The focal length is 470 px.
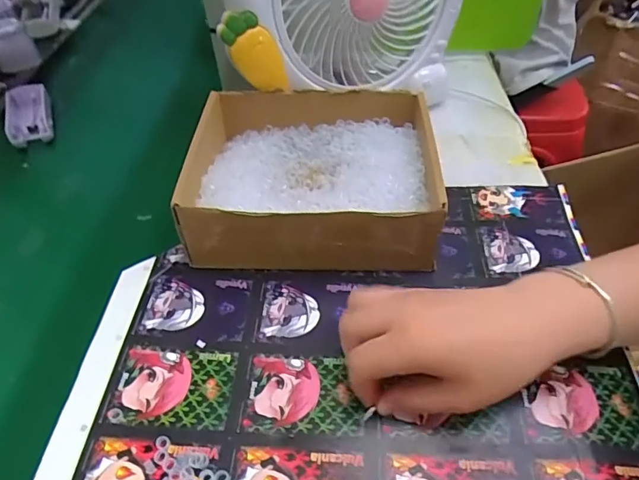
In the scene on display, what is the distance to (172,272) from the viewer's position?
0.397 m

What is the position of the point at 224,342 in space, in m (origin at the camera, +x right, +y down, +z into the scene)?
(-0.072, 0.077, 0.354)

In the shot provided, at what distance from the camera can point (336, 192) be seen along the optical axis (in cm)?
42.9

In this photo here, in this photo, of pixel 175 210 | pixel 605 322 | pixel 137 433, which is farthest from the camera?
pixel 175 210

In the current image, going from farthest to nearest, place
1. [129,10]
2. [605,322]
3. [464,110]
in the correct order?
[129,10] → [464,110] → [605,322]

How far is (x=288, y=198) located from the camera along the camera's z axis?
434mm

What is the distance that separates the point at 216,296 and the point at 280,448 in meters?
0.133

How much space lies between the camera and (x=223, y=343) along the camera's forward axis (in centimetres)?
35.3

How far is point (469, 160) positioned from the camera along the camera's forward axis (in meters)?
0.496

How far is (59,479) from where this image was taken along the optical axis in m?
0.289

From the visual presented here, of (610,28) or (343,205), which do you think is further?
(610,28)

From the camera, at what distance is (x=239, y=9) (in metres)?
0.443

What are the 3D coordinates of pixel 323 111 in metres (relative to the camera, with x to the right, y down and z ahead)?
(0.004, -0.128, 0.468)

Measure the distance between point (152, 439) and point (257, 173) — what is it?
24.6cm

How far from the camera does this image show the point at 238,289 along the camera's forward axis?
0.387m

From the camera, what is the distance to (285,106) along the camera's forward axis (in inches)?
18.34

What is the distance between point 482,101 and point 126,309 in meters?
0.449

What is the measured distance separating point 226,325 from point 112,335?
8.4 centimetres

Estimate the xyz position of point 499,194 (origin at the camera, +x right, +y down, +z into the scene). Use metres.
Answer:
(0.172, -0.044, 0.451)

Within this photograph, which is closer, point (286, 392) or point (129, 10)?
point (286, 392)

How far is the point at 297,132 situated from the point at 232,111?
0.224ft

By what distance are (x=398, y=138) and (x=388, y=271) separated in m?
0.138

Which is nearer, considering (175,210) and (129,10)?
(175,210)
